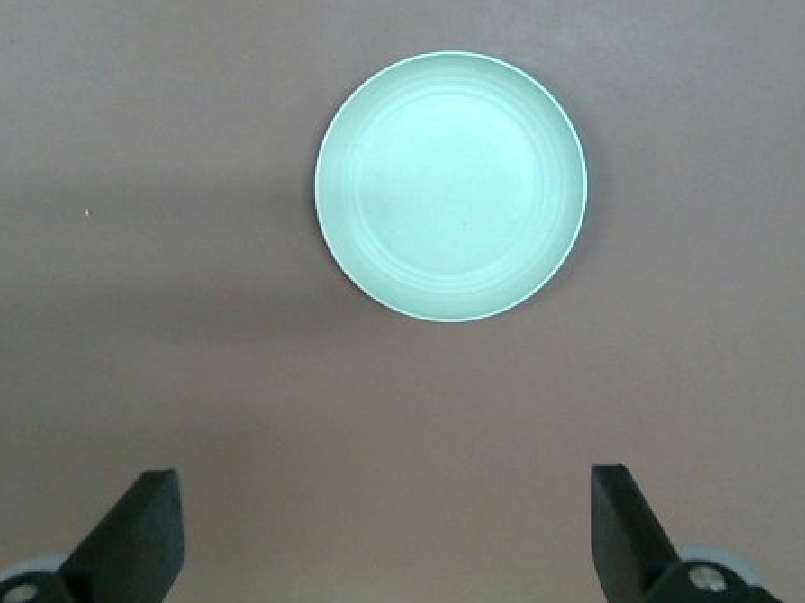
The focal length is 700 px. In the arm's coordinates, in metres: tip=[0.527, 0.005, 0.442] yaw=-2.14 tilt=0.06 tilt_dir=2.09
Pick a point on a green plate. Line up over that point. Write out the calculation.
Green plate: pixel (451, 186)
Spot straight below the gripper: (428, 211)
Gap right in the image ~ 0.019 m
Gap up in the image ~ 0.022 m
Image right, in the arm's axes = (cos(yaw), sin(yaw)) = (cos(-2.14), sin(-2.14)) = (-0.539, -0.842)
Image up, in the arm's axes = (-sin(yaw), cos(yaw)) = (0.842, -0.539)
Move = gap right * image right + gap up * image up = 0.019 * (-0.539, -0.842) + 0.022 * (0.842, -0.539) = (0.008, -0.028) m
New position = tip + move = (0.527, 0.005) + (0.008, -0.028) = (0.535, -0.023) m
Length of the move = sqrt(0.008**2 + (-0.028)**2) = 0.029 m
Lined up already (within 0.02 m)? 0.029 >= 0.02, so no
